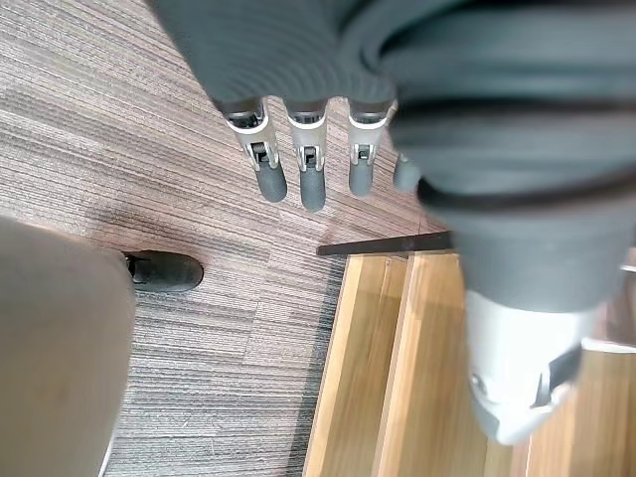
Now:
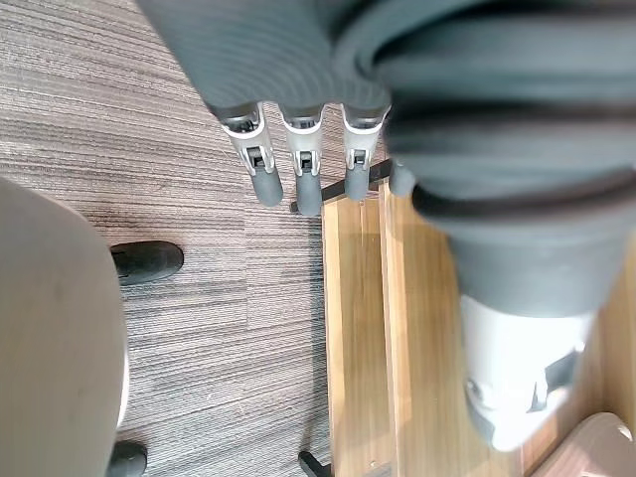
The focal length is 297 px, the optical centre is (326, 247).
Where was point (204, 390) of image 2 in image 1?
[181, 416]
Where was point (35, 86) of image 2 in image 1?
[120, 94]
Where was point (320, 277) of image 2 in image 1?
[328, 327]
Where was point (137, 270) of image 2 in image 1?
[156, 280]
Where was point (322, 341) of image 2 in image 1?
[313, 395]
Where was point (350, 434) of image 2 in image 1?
out of view
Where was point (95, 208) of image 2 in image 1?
[138, 212]
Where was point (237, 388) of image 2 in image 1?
[214, 423]
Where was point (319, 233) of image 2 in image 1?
[338, 281]
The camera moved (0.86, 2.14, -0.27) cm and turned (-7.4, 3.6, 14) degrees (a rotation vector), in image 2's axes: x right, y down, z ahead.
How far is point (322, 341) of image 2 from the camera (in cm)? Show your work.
Same point in image 1: (313, 395)
Lens distortion: small
Without the rotation = (313, 395) rotated by (7.4, -3.6, -14) degrees = (325, 351)
Shift in y = 351 − 341 = 10 px
Pixels from centre = 351 − 247 = 104 px
Depth = (focal length × move down − pixels from centre × move ahead) ÷ shift = (297 × 2.14 − 104 × (-0.27)) ÷ 10 = (635.58 − (-28.08)) ÷ 10 = 663.66 ÷ 10 = 66.4 cm
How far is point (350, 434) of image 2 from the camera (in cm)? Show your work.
Same point in image 1: out of view, so can't triangulate
Estimated depth ≈ 57.0 cm
